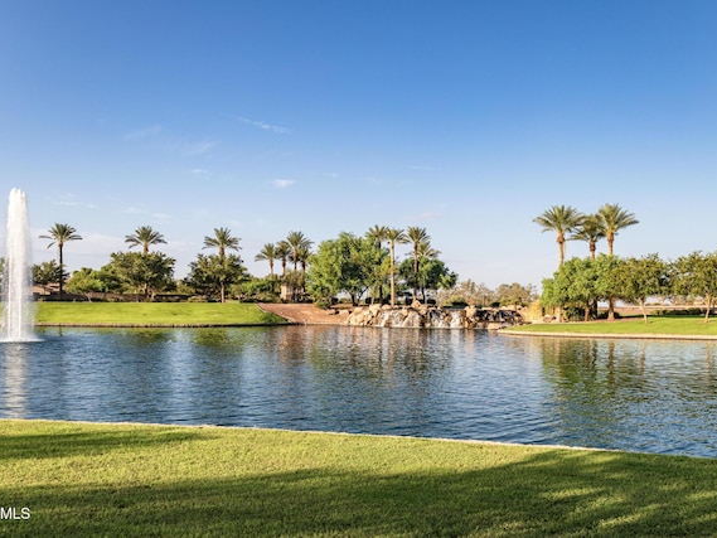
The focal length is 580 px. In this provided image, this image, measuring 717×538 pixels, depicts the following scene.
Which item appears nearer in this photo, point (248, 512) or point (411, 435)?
point (248, 512)

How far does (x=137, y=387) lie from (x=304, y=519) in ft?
73.9

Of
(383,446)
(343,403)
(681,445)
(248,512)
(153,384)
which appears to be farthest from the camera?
(153,384)

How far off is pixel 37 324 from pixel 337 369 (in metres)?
58.9

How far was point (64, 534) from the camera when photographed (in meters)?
7.39

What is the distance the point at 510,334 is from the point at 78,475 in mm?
67250

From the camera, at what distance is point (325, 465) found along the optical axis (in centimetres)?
1107

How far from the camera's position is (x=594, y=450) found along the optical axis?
13086mm

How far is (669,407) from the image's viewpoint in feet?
78.7

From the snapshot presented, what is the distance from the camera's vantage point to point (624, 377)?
3295 cm

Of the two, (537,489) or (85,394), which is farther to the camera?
(85,394)

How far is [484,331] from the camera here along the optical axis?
8007cm

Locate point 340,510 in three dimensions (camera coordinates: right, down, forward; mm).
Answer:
(-261, 3556, 8495)

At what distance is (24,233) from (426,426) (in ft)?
165

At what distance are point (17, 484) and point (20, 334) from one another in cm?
5616

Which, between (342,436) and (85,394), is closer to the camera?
(342,436)

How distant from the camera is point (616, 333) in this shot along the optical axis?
66.3m

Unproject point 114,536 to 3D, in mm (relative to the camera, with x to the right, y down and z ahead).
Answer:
(-3161, 3455, 7395)

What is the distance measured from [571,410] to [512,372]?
12425 mm

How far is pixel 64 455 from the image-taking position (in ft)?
37.3

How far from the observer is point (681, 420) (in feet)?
70.4

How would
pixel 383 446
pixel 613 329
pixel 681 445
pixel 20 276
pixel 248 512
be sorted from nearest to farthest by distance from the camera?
pixel 248 512 → pixel 383 446 → pixel 681 445 → pixel 20 276 → pixel 613 329

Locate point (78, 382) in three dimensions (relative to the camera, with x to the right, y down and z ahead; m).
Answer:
(-14.28, 5.80, 29.15)
